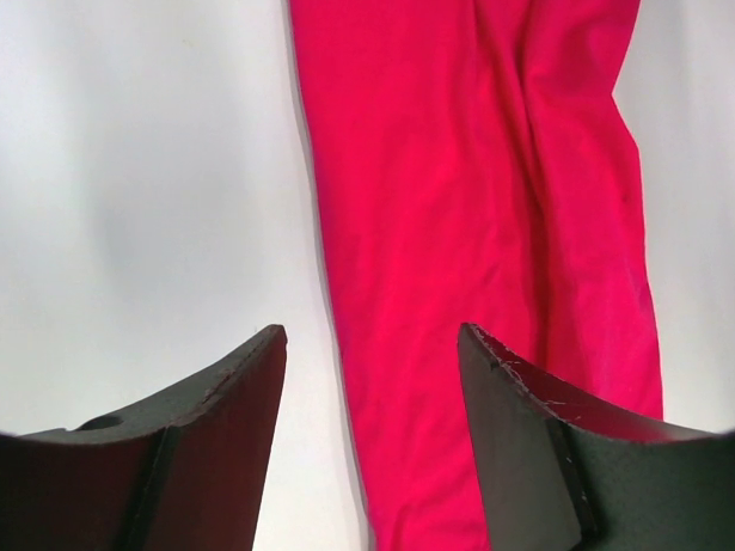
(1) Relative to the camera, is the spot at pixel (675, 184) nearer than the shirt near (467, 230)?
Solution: nope
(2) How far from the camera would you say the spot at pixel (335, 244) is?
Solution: roughly 257 millimetres
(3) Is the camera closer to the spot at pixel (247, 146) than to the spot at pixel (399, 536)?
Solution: yep
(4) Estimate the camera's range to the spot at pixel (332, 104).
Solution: roughly 250 millimetres
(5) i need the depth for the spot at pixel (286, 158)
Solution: roughly 251 millimetres
